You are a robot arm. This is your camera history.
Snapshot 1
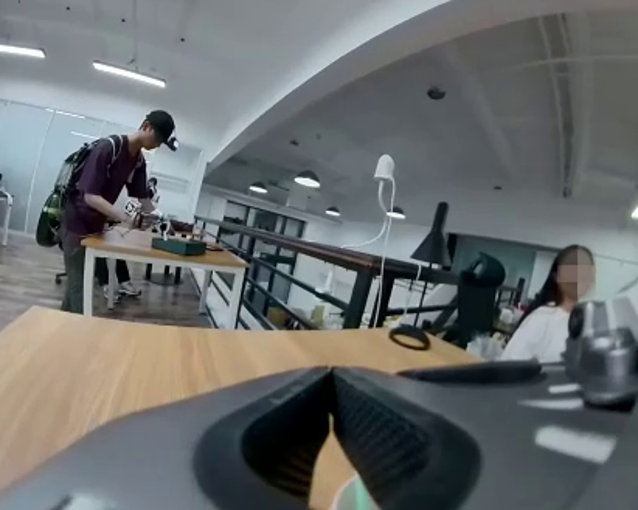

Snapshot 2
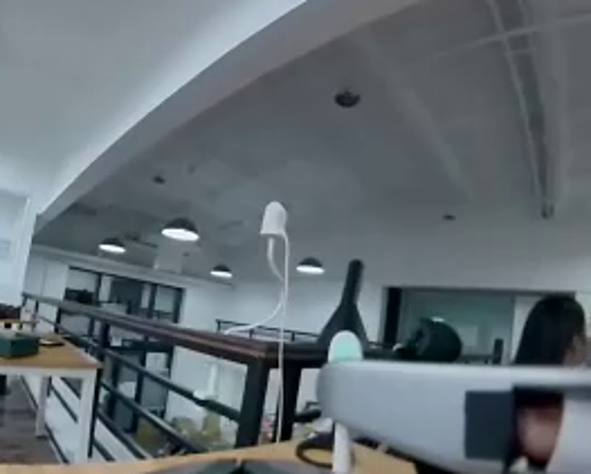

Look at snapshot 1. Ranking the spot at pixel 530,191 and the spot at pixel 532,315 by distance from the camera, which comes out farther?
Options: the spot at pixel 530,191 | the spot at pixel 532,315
the spot at pixel 530,191
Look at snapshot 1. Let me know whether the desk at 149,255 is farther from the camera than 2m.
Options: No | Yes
No
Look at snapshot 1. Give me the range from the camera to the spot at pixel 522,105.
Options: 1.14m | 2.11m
2.11m
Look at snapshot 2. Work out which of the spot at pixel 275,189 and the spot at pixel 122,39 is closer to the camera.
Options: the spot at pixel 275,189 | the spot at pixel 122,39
the spot at pixel 122,39
